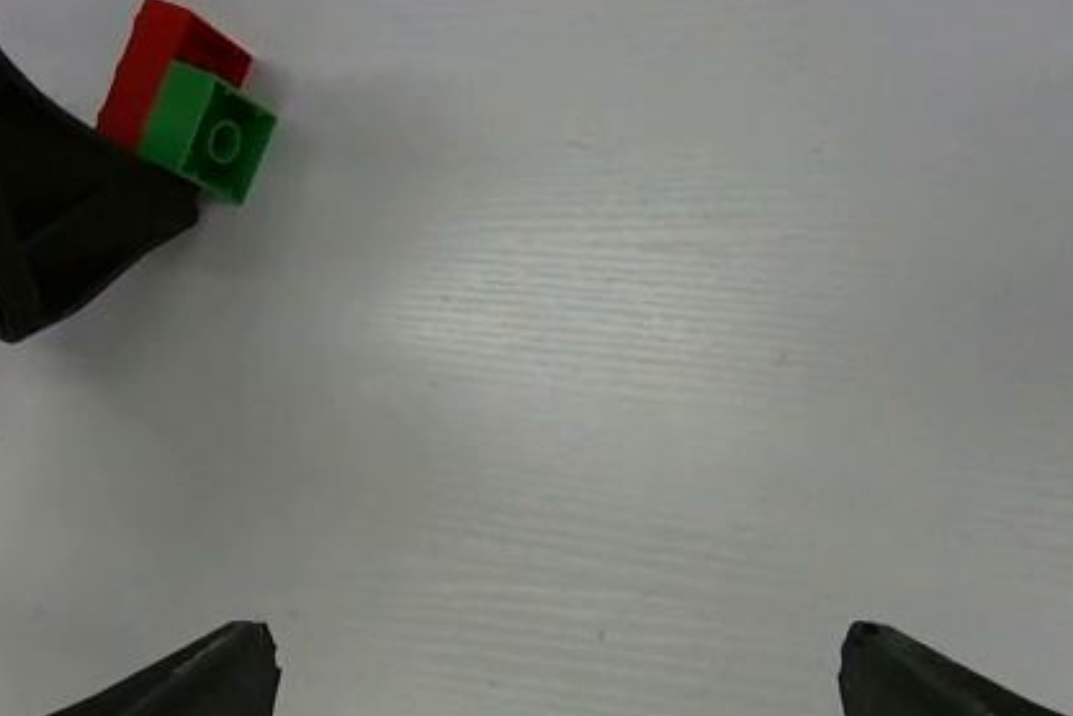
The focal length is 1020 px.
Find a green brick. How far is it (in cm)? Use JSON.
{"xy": [209, 132], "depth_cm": 30.4}
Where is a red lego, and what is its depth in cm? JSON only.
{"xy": [168, 32], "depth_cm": 30.6}
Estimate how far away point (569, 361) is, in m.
0.288
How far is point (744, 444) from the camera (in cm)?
27.0
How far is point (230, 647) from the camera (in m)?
0.134
